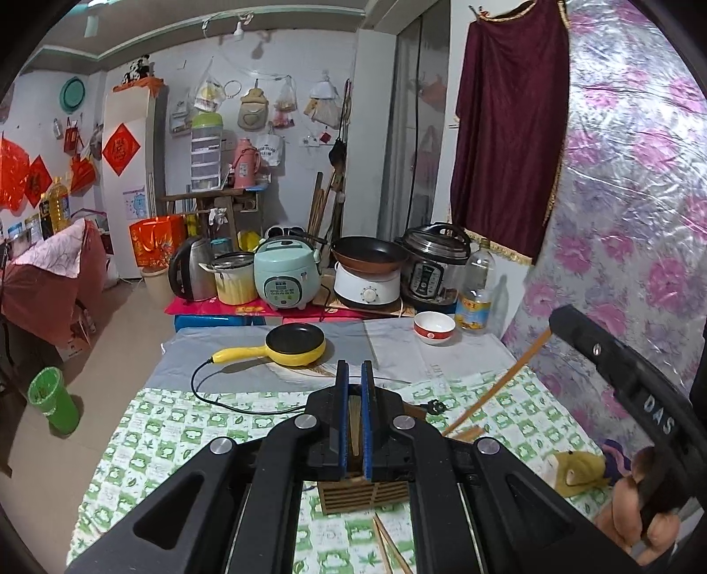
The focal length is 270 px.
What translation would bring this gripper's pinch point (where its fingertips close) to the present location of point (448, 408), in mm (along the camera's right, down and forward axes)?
(192, 186, 374)

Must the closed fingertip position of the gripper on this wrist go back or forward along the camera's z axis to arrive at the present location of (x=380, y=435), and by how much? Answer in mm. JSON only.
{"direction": "back", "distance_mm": 55}

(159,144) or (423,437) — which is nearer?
(423,437)

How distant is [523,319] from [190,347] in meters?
0.973

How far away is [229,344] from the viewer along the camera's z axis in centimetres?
69.3

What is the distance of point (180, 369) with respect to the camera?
22.30 inches

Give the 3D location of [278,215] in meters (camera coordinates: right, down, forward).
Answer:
(-0.673, -0.751, 2.241)

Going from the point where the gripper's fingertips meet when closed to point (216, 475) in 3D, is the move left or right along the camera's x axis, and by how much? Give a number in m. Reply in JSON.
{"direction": "left", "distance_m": 0.035}

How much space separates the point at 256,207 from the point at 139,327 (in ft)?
3.971

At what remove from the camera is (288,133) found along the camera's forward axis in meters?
1.890

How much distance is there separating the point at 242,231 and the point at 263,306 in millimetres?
1343

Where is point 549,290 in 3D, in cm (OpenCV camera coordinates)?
(51.9, -2.7, 59.0)

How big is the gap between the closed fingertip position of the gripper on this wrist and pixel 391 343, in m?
0.631

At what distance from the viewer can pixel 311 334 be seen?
0.687 m

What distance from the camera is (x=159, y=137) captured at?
153.7 cm

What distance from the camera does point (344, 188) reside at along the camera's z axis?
6.839 feet

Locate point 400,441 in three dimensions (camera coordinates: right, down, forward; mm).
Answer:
(14, 43, 74)

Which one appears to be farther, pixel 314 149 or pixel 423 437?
pixel 314 149

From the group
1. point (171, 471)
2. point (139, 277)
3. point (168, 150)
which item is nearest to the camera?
point (171, 471)

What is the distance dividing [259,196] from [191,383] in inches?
67.39

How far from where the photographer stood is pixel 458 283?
0.890m

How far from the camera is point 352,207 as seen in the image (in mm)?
2158

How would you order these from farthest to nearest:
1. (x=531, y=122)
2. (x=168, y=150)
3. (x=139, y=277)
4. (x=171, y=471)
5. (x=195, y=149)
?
(x=139, y=277) > (x=168, y=150) > (x=195, y=149) > (x=531, y=122) > (x=171, y=471)

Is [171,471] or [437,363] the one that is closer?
[171,471]

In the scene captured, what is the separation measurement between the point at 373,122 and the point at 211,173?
1292mm

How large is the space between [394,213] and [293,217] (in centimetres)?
89.5

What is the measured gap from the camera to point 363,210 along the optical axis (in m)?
2.187
